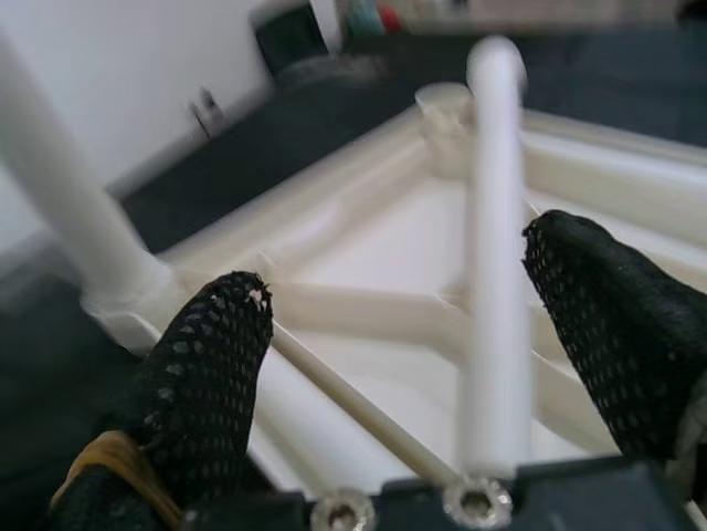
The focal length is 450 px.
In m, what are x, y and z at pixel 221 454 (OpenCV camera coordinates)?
(-0.020, 0.030, 0.068)

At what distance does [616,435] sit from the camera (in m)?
0.071

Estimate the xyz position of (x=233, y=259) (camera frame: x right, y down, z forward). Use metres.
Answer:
(-0.080, 0.001, 0.297)

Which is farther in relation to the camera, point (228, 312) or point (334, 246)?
point (334, 246)

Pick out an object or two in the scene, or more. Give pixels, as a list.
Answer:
- leg [494, 254]

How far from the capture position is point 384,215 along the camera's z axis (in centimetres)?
35.6

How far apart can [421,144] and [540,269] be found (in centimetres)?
32.5

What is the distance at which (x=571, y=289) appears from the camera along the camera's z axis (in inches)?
3.26

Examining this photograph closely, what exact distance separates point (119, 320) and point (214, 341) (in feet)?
0.724

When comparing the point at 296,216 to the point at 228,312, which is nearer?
the point at 228,312

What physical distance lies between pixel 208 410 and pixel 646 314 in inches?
2.58

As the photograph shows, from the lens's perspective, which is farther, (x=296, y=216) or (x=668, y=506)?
(x=296, y=216)

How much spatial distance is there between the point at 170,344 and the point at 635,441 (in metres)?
0.073

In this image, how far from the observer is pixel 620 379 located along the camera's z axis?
0.225 ft

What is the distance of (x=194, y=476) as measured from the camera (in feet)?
0.204

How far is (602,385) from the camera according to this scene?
0.073 m

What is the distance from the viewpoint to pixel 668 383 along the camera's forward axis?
0.060 meters

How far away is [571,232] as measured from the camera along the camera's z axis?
8.6 centimetres
